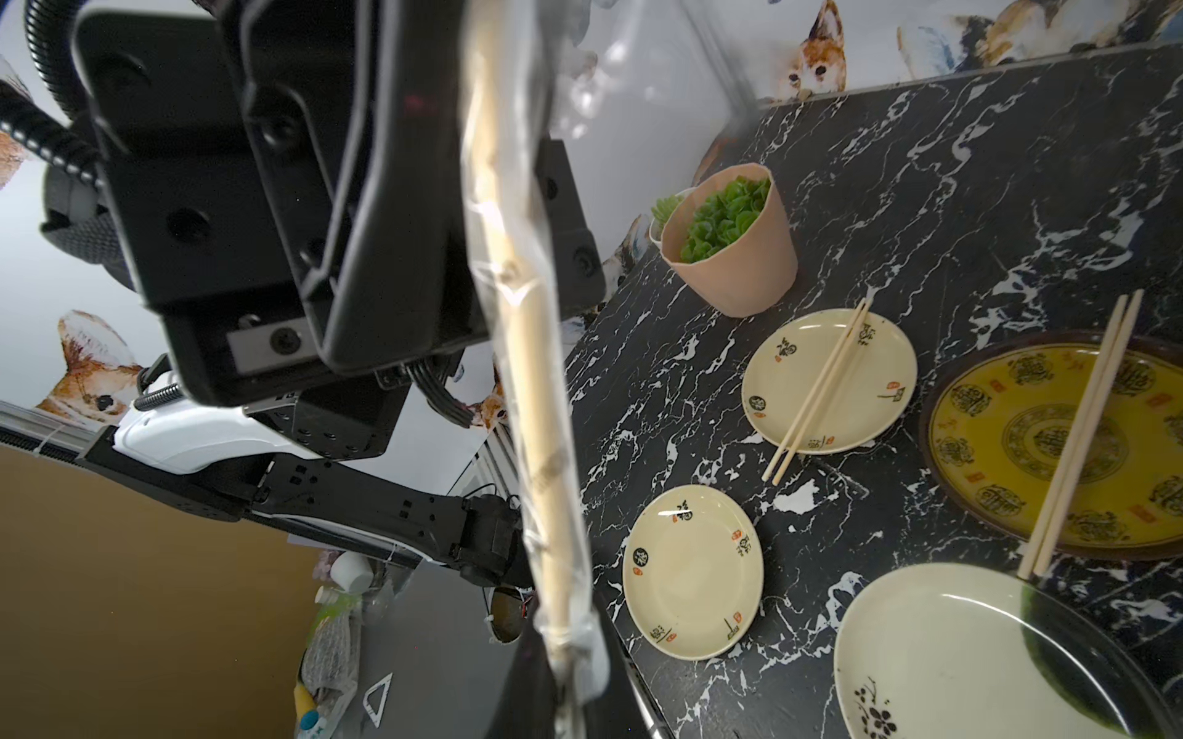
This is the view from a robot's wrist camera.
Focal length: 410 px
Input: cream plates visible? Write 1 for yes and 0 for no.
Output: 1
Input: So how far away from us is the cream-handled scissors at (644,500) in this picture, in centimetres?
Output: I can't see the cream-handled scissors here.
